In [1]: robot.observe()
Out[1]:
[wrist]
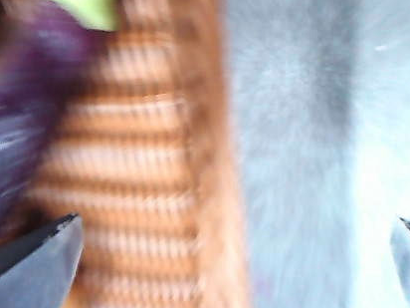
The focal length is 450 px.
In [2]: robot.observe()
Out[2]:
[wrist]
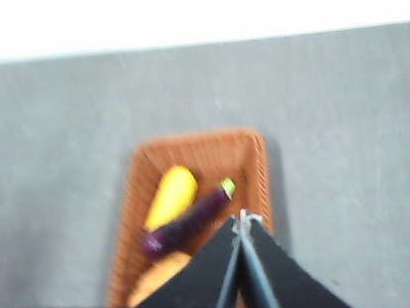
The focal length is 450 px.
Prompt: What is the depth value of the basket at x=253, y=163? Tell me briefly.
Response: I'd estimate 62.5 cm.

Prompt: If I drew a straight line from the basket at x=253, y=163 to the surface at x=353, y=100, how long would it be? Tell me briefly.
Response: Just about 23.1 cm.

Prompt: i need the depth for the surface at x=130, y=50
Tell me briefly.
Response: I'd say 91.7 cm.

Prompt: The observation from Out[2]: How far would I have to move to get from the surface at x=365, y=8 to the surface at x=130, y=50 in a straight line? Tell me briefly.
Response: roughly 46.5 cm

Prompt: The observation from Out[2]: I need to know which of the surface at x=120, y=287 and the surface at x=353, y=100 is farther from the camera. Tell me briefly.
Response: The surface at x=353, y=100 is deeper.

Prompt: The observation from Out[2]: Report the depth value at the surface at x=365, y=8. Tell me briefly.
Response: 79.5 cm, roughly.

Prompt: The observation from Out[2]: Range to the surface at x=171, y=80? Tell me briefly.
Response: 83.8 cm.

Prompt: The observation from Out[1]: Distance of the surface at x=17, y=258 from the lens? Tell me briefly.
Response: It's 7.8 cm away.

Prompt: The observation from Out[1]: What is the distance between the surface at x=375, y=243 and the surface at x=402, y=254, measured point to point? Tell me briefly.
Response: It comes to 8.0 cm.

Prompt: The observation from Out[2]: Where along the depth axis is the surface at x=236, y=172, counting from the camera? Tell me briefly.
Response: About 66.9 cm from the camera.

